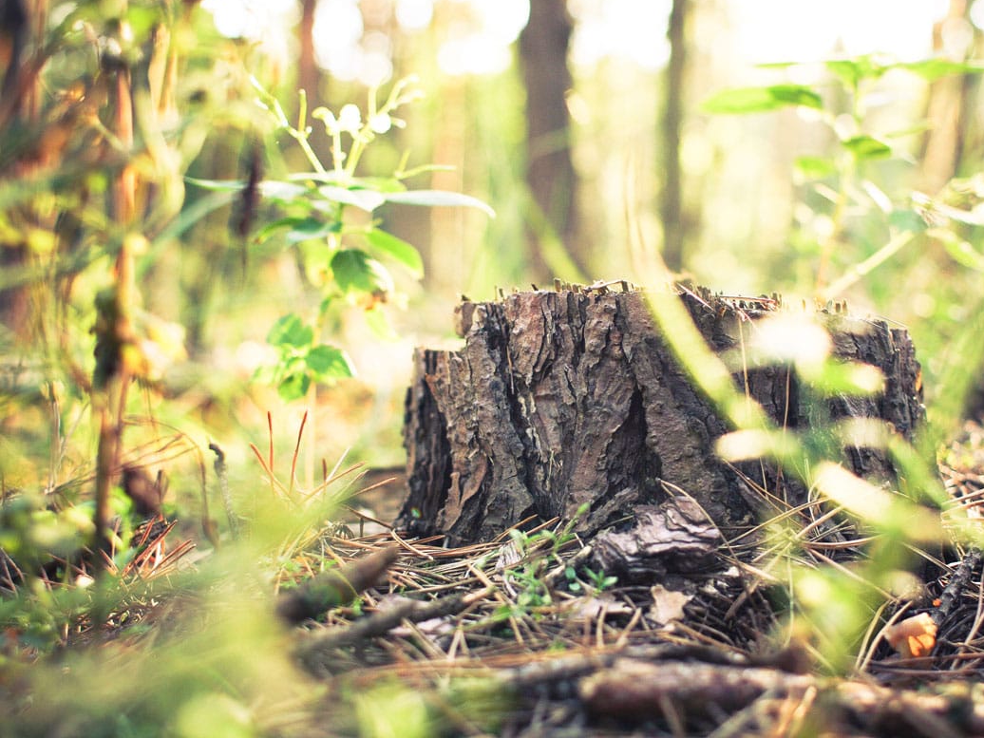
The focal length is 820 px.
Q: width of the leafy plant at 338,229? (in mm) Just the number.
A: 165
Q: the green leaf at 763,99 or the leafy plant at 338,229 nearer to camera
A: leafy plant
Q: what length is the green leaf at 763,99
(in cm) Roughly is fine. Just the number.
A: 8
